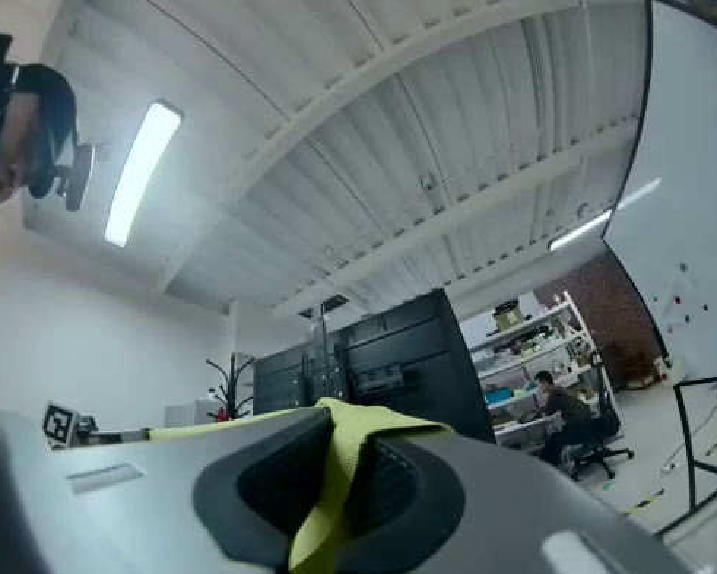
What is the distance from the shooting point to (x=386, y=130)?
56.48 inches

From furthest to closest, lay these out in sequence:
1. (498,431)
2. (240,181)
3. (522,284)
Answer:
(522,284)
(498,431)
(240,181)

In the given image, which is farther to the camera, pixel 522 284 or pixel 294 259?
pixel 522 284

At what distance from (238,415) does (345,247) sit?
187.0 cm

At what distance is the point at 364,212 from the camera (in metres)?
2.041

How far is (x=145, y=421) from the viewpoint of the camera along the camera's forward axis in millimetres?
1284

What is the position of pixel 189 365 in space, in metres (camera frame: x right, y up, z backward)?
(-1.864, -0.863, -1.942)

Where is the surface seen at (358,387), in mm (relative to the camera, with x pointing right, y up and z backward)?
(4, -376, -778)

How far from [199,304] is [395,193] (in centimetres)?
274.2

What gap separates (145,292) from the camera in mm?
1856

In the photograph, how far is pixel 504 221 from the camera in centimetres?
244.3

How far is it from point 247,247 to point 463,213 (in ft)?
7.169

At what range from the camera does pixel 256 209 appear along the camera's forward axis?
69.25 inches

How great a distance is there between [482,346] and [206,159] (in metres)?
3.800

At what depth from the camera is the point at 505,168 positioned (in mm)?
1825

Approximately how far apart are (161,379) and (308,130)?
2568mm

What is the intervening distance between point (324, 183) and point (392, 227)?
0.853 m

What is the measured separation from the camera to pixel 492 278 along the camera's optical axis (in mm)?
3154

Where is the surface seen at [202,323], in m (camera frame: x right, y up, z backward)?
(-1.947, -0.442, -2.341)

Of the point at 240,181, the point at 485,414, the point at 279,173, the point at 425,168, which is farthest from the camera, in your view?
the point at 425,168

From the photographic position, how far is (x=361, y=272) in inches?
98.13

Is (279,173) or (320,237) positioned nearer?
(279,173)

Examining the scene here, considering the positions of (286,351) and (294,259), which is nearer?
(286,351)
